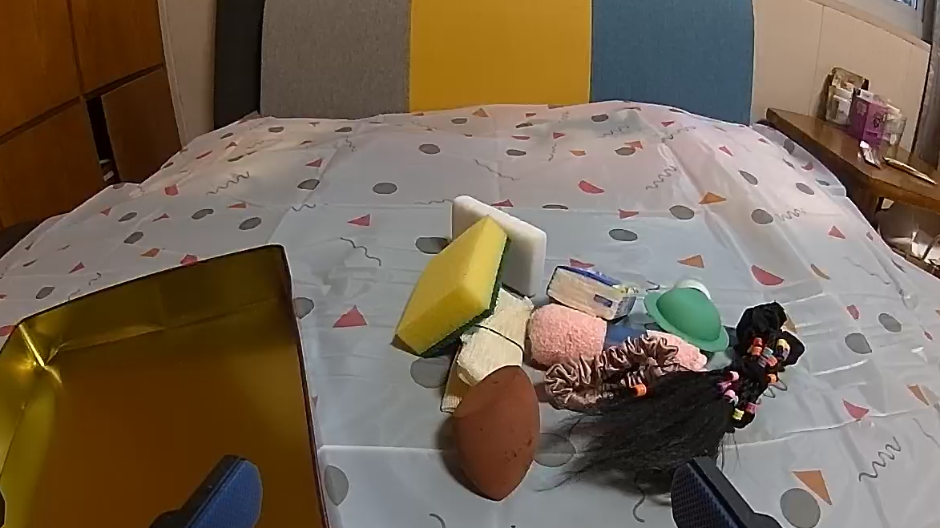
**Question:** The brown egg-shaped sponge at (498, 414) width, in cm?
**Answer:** 4.5

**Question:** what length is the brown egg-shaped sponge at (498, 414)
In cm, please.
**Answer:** 7.2

